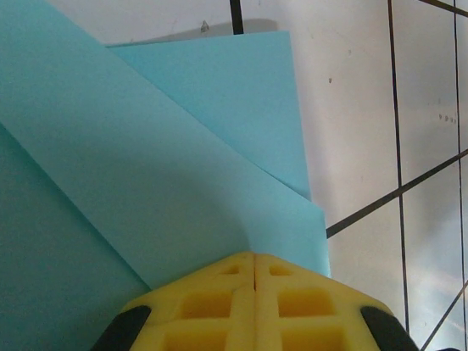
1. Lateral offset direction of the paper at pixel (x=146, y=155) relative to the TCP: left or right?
left
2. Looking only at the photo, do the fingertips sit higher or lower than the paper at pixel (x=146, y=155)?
lower
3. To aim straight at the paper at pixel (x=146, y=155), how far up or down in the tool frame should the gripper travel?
up by 38 mm
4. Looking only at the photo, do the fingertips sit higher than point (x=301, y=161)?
no
